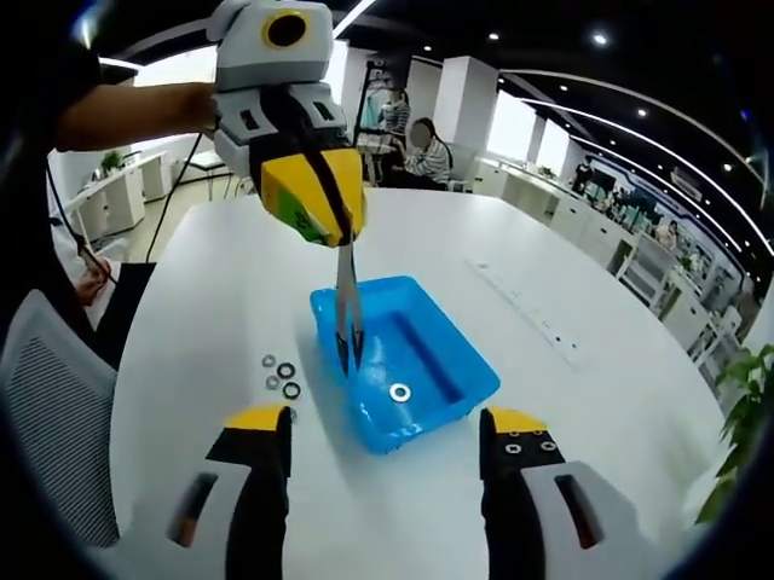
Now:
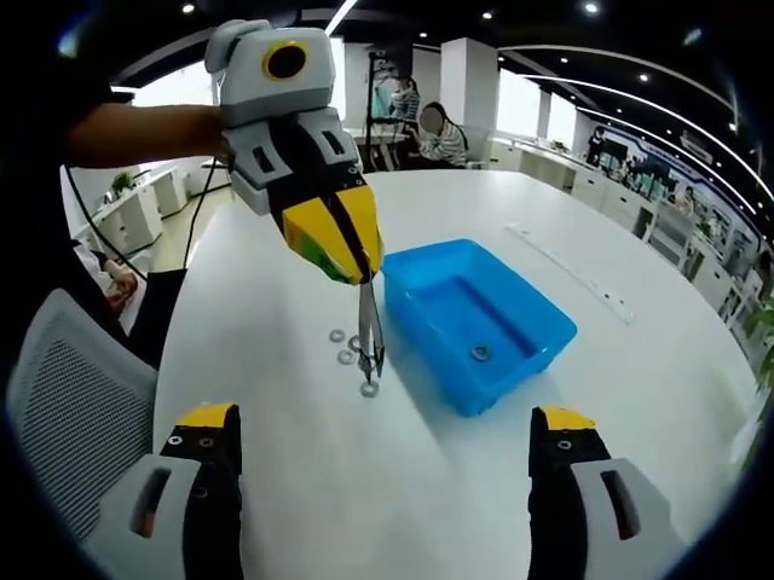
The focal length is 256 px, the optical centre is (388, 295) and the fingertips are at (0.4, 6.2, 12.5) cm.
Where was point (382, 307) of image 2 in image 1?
[314, 338]
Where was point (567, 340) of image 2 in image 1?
[491, 391]
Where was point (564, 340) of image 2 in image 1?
[487, 391]
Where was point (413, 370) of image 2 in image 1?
[330, 403]
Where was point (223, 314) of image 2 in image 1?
[180, 321]
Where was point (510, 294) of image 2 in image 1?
[441, 337]
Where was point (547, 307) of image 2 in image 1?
[472, 355]
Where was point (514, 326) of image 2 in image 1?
[442, 369]
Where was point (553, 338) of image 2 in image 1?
[476, 388]
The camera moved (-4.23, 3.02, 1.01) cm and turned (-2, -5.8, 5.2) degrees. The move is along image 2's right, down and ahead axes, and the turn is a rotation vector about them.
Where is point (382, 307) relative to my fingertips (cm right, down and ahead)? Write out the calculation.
Same point in image 1: (314, 338)
Lens distortion: too large to triangulate
Depth by eye ≈ 27.3 cm
Right of the camera = (x − centre x) × depth / focal length = (382 − 388) × 27.3 / 256 = -0.6 cm
Down from the camera = (y − centre y) × depth / focal length = (307 − 295) × 27.3 / 256 = 1.3 cm
From the fingertips = (right, down, depth) − fingertips = (-0.6, 1.3, 27.3) − (0.4, 6.2, 12.5) = (-1.0, -4.9, 14.8) cm
Is that point where the fingertips would close? no
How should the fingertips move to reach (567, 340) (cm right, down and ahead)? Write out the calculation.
Same point in image 1: (491, 391)
Lens distortion: too large to triangulate
Depth by eye ≈ 16.8 cm
Right of the camera ≈ 14.5 cm
Down from the camera ≈ 3.6 cm
From the fingertips = (right, down, depth) − fingertips = (14.5, 3.6, 16.8) − (0.4, 6.2, 12.5) = (14.1, -2.6, 4.3) cm
Is that point where the fingertips would close? no
